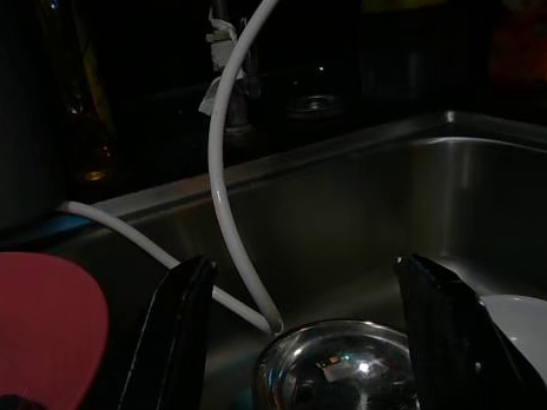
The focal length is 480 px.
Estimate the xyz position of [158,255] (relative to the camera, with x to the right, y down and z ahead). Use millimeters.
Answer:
(-97, 42, 405)

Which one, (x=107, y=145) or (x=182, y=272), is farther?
(x=107, y=145)

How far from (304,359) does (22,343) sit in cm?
24.4

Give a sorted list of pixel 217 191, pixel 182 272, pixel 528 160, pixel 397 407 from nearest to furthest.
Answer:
pixel 182 272, pixel 217 191, pixel 397 407, pixel 528 160

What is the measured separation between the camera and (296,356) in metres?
0.407

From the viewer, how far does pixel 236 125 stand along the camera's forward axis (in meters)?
0.504

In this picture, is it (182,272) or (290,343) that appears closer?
(182,272)

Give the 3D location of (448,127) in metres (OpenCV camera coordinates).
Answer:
(0.200, -0.089, 0.552)

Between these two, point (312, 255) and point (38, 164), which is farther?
point (312, 255)

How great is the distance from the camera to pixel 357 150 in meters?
0.505

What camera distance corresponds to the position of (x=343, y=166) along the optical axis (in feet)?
1.611

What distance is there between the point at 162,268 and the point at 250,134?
0.169m

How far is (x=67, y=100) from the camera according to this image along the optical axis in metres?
0.401

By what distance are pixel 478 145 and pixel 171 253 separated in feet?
1.122

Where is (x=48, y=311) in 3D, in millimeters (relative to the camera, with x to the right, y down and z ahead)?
(-106, 50, 224)

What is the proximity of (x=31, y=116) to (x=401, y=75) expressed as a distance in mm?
394

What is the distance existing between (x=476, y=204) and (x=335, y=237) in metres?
0.165

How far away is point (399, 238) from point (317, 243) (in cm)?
10.3

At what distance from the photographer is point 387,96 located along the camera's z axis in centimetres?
58.1

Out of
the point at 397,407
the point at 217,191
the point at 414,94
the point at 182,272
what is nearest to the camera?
the point at 182,272

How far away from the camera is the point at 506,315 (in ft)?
1.563

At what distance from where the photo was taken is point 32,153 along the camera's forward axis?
0.358m

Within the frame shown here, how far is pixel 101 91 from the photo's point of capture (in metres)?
0.418
